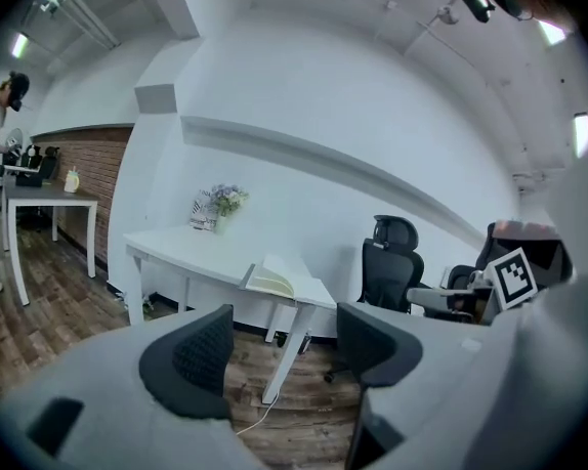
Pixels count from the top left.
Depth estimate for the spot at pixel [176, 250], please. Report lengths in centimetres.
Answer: 49.6
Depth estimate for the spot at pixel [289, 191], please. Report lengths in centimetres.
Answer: 104.2
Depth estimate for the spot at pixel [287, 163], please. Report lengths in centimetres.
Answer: 101.9
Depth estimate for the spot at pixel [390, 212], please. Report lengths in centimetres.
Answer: 116.5
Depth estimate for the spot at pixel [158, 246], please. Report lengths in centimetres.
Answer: 46.0
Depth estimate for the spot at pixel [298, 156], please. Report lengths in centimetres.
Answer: 102.3
